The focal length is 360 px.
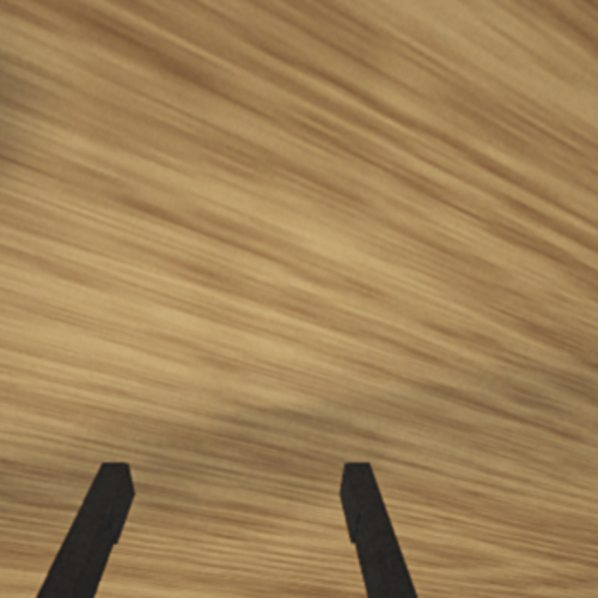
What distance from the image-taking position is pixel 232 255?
4.09 inches

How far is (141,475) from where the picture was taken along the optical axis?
0.129 meters

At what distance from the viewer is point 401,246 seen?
0.113 m

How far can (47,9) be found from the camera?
77 mm

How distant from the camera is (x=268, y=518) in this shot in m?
0.151

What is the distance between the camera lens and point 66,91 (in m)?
0.082

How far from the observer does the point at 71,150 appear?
0.087 metres

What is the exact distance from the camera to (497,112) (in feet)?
0.340

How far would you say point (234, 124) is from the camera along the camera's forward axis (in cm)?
9.2

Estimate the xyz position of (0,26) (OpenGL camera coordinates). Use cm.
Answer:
(-6.5, 5.7, -7.6)
